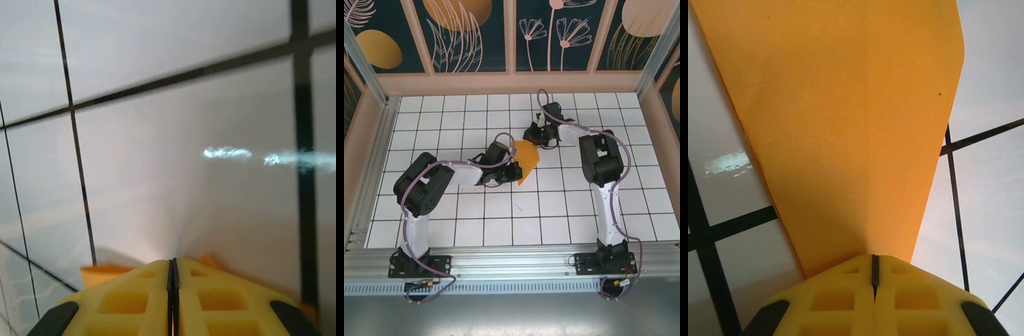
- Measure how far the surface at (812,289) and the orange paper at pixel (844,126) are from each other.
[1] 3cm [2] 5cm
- 2
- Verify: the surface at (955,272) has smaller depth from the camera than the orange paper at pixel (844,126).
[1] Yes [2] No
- 2
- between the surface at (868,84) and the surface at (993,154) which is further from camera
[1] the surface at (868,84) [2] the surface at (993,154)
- 2
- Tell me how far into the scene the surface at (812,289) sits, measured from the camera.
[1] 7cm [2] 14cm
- 1
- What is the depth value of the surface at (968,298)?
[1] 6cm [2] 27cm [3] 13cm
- 1
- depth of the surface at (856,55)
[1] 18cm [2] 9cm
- 2
